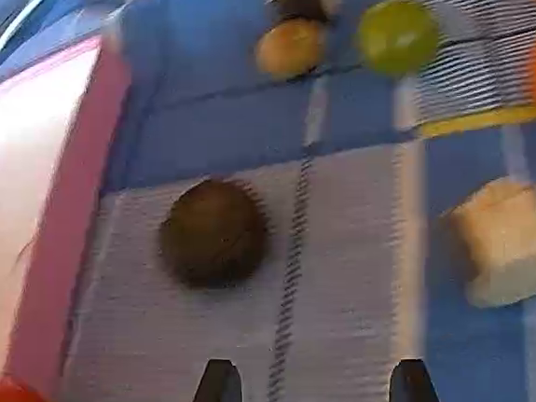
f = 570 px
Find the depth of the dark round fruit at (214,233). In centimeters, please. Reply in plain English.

From the lens, the dark round fruit at (214,233) is about 19.4 cm away.

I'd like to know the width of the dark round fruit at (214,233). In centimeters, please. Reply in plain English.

The dark round fruit at (214,233) is approximately 4.0 cm in width.

